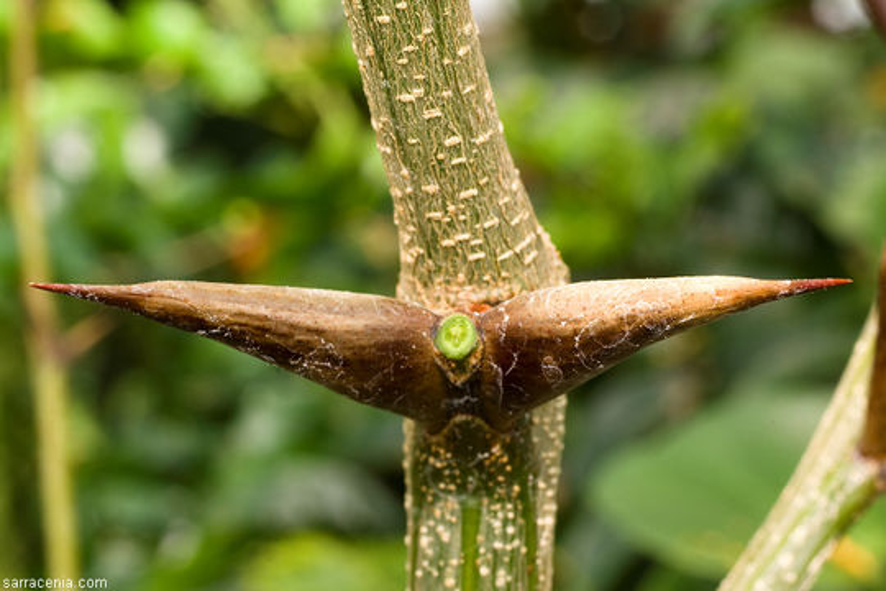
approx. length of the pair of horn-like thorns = 5.5 centimetres
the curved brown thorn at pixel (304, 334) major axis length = 2.9 centimetres
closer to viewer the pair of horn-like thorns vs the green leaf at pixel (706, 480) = The pair of horn-like thorns
